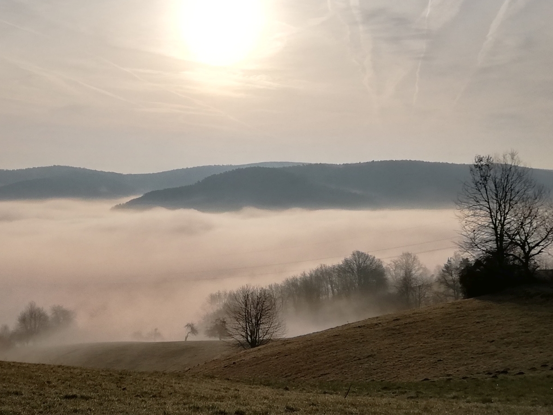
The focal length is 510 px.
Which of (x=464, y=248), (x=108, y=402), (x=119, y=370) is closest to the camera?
(x=108, y=402)

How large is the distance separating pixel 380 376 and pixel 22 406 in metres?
22.5

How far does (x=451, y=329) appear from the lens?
144 ft

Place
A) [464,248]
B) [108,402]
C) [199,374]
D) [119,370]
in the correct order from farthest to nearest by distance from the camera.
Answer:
[464,248] → [199,374] → [119,370] → [108,402]

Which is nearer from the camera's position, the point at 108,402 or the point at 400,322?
the point at 108,402

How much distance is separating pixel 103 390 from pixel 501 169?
5961cm

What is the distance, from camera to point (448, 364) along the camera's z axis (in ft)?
112

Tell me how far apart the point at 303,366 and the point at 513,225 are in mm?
37612

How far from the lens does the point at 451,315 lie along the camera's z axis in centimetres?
4894

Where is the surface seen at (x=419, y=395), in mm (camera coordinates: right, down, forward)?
(7221, 9634, 27353)

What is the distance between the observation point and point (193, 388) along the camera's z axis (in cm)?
2453

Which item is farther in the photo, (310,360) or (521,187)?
(521,187)

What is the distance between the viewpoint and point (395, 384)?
30.6 m

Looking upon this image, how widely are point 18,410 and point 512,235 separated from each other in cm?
5781

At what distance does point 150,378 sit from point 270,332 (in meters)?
51.2

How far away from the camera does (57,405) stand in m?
18.0

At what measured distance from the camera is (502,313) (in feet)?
154

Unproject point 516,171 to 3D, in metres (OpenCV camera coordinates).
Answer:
(28.70, -4.33, 65.54)

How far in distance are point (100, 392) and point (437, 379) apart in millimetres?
19607

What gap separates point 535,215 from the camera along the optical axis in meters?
66.4

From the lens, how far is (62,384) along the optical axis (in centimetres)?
2188

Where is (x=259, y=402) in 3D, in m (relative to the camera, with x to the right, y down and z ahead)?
(-0.74, 7.97, 21.00)

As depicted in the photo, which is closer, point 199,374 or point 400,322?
point 199,374
